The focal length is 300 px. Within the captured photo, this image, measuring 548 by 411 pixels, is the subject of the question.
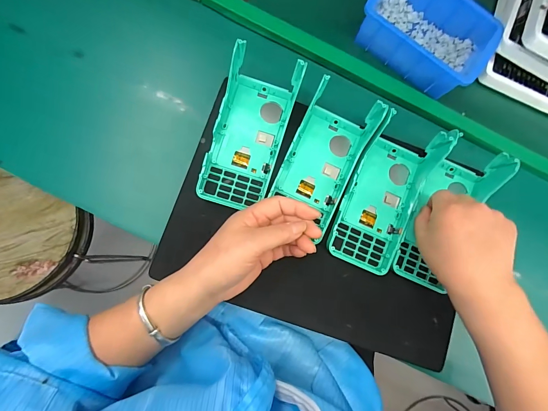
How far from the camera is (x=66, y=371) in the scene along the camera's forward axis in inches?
10.00

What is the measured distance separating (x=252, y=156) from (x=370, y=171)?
142mm

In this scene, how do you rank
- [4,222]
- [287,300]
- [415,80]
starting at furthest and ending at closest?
[4,222], [415,80], [287,300]

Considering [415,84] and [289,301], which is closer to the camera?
[289,301]

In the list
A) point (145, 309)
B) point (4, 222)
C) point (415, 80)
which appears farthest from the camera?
point (4, 222)

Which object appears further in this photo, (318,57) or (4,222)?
(4,222)

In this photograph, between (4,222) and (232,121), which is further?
(4,222)

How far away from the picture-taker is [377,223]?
13.95 inches

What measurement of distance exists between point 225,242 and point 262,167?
111mm

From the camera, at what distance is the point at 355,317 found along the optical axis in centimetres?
34.2

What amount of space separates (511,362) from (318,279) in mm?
176

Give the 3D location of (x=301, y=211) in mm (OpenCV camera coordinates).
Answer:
(27, 6, 299)

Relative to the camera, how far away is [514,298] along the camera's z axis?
25.1cm

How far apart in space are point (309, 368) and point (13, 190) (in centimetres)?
61.1

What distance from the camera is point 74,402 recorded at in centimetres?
24.5

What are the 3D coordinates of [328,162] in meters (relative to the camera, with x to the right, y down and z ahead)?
(0.065, -0.051, 0.356)

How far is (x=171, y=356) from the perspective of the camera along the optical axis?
324mm

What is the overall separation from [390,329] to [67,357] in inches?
12.71

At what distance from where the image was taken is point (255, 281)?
1.036 ft

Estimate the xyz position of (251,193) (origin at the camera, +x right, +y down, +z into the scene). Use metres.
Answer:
(-0.026, -0.014, 0.345)

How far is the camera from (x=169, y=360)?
0.33 meters

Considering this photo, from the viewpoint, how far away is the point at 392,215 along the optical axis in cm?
35.6

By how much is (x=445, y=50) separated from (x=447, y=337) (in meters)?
0.35
